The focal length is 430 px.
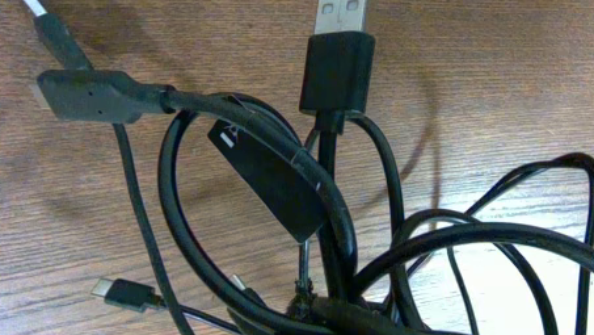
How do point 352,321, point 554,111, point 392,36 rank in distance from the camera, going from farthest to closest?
point 554,111 → point 392,36 → point 352,321

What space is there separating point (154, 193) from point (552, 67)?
0.733 feet

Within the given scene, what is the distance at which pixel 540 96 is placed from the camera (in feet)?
0.758

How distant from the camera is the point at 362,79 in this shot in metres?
0.120

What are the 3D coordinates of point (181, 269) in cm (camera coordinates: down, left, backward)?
(5.0, 5.5, -21.3)

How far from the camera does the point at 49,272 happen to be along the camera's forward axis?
20.2 centimetres

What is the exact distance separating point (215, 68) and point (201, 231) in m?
0.077

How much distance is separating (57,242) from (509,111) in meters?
0.237

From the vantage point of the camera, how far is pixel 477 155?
0.758 ft

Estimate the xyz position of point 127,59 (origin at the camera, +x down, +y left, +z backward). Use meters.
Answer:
(-0.046, 0.072, -0.190)

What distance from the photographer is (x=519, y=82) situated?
22.7cm

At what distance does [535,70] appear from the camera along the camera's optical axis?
22.7 cm

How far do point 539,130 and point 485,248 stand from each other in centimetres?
7.6

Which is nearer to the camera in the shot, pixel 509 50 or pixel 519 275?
pixel 509 50

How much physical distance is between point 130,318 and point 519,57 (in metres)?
0.243

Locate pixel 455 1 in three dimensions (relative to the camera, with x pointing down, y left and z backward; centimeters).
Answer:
(-8.5, -8.1, -21.1)

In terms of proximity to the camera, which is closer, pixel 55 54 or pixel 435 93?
pixel 55 54

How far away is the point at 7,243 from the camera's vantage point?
0.196 metres

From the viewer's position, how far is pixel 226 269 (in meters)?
0.217

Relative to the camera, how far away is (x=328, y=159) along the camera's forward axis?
12.0cm

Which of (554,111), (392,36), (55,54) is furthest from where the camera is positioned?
(554,111)

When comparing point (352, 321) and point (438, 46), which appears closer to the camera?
point (352, 321)
